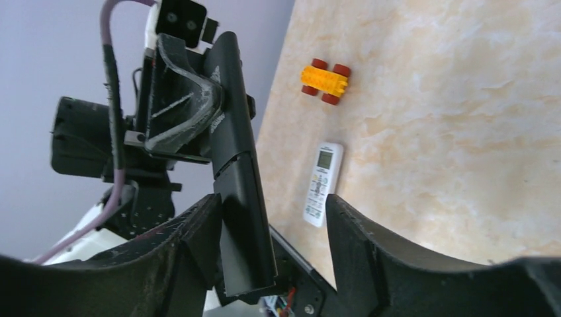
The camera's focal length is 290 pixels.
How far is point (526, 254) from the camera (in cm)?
24.6
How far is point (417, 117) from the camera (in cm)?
34.8
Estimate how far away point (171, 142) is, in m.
0.20
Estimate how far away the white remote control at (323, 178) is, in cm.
45.1
